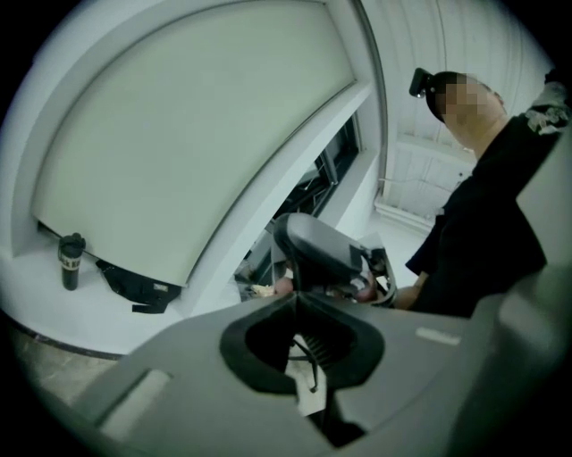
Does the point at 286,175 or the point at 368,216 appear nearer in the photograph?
the point at 286,175

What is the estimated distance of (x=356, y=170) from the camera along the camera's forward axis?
4.406ft

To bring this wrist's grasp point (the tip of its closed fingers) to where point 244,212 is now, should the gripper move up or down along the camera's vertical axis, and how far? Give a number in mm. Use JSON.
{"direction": "up", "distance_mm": 107}

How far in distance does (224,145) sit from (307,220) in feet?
1.661

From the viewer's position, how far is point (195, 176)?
0.396m

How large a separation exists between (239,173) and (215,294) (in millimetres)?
529

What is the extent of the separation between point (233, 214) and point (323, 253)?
541mm

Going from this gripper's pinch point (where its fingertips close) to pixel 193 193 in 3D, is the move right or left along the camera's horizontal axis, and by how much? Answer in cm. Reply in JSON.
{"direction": "left", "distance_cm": 36.0}

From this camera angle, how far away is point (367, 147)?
1.363 metres

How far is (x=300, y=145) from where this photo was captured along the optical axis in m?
0.573

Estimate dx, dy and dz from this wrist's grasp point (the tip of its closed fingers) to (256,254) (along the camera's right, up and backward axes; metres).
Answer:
(-0.390, -0.260, -1.295)

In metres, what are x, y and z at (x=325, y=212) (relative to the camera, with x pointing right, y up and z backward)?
(0.336, 0.129, -1.287)

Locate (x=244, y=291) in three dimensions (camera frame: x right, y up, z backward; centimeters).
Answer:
(-35.2, -49.3, -91.8)

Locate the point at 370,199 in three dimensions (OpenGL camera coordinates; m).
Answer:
(1.207, 0.406, -1.865)

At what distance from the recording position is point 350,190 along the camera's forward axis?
1.270m

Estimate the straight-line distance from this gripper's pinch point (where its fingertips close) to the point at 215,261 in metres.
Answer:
0.498

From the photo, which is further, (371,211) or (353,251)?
(371,211)

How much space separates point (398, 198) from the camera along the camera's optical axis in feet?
6.711

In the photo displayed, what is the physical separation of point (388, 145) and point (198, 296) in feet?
6.926

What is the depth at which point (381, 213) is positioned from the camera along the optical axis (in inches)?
90.90

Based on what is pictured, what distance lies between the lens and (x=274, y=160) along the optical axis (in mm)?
608

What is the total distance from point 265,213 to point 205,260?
0.341m

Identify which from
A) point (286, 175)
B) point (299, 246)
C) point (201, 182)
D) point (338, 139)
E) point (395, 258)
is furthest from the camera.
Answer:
point (395, 258)

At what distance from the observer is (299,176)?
1.951 ft

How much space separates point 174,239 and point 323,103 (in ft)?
3.559

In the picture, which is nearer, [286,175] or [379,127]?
[286,175]

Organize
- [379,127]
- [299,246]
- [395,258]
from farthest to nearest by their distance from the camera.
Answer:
1. [395,258]
2. [379,127]
3. [299,246]
